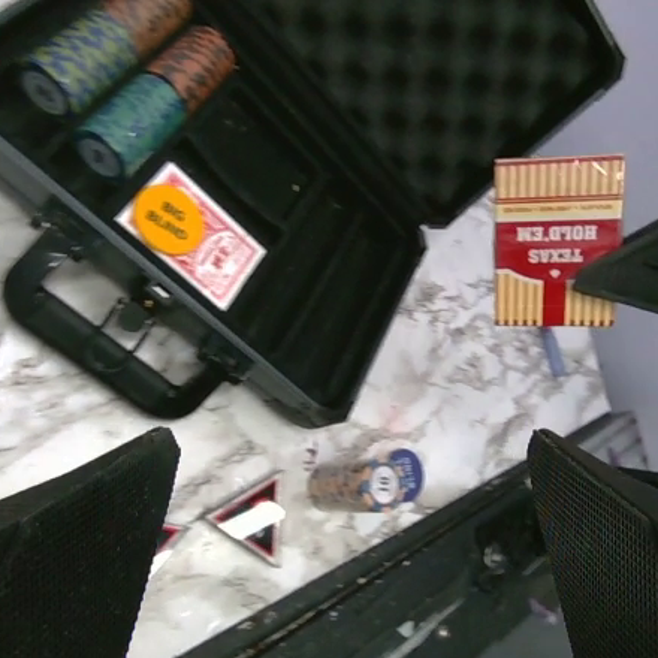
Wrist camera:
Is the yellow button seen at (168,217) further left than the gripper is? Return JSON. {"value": true}
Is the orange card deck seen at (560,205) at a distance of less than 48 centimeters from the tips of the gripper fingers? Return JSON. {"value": true}
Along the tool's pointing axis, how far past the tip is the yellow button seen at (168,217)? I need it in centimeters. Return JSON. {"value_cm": 24.5}
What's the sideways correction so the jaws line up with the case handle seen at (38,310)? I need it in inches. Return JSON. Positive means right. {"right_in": -7.5}
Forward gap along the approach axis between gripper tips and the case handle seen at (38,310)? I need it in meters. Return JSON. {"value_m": 0.160}
